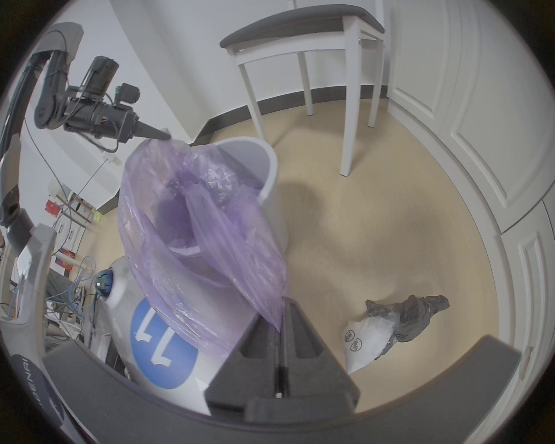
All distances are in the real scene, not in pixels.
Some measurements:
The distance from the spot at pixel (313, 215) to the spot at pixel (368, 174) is 24.2 centimetres.
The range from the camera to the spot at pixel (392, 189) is 38.4 centimetres.
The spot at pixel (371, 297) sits 27.6 centimetres from the camera.
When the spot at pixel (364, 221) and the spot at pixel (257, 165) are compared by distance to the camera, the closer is the spot at pixel (257, 165).
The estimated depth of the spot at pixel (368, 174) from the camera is 42.9 centimetres.
